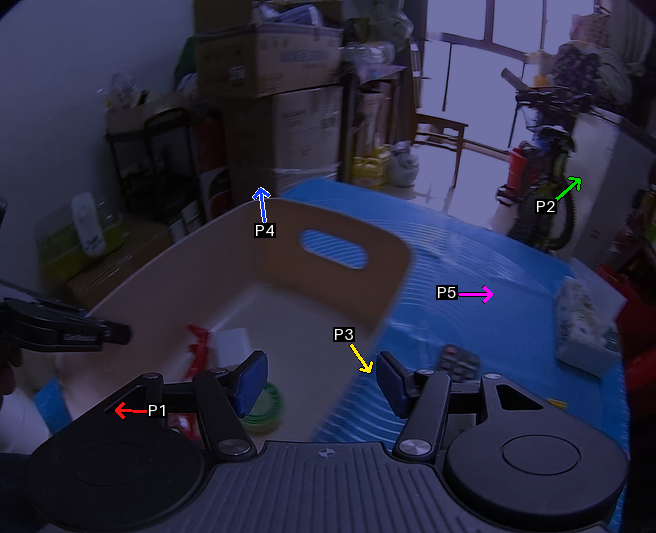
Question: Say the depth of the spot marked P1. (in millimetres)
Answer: 68

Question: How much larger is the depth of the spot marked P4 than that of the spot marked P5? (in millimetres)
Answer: 633

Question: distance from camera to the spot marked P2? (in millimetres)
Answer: 1122

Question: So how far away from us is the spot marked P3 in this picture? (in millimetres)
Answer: 310

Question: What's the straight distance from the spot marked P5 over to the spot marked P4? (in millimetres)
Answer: 871

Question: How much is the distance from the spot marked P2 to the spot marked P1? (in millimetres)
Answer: 1844

